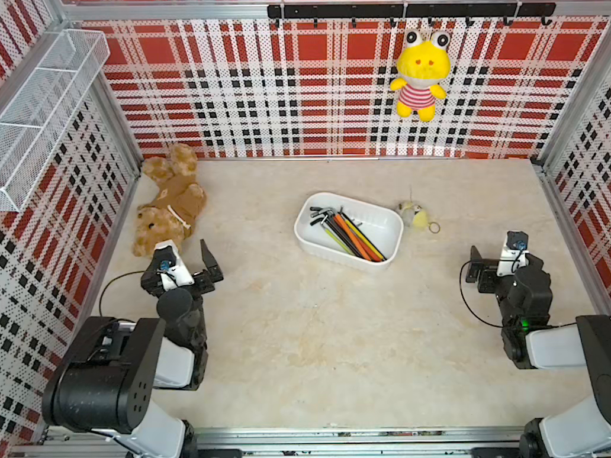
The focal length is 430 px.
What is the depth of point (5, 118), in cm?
72.4
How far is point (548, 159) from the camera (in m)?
1.236
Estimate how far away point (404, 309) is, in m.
0.957
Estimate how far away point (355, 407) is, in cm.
82.5
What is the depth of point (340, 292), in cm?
97.9
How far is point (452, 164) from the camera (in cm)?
127.6
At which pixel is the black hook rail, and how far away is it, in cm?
(392, 11), 90.0 cm
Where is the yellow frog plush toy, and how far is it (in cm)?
(423, 62), 93.0 cm
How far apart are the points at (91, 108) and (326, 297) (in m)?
0.737
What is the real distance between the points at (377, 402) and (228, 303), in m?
0.378
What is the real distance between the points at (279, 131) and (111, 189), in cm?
47.8
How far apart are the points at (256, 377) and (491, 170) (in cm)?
84.0
